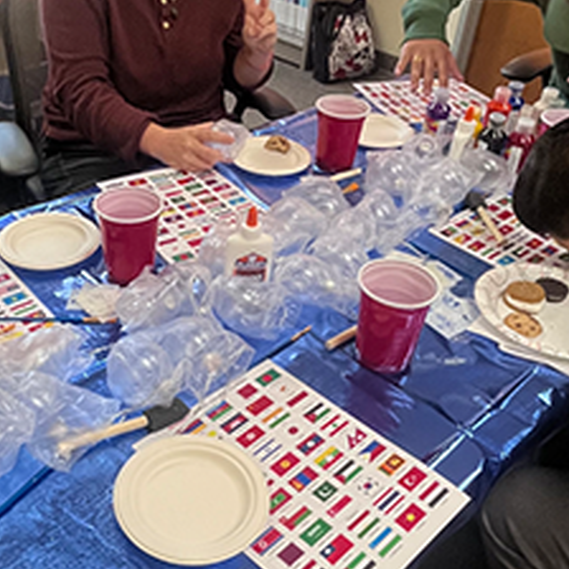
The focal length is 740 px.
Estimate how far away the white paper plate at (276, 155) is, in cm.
157.2
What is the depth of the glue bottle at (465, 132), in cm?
164.9
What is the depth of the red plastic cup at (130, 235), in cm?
116.5
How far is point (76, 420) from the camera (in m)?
0.95
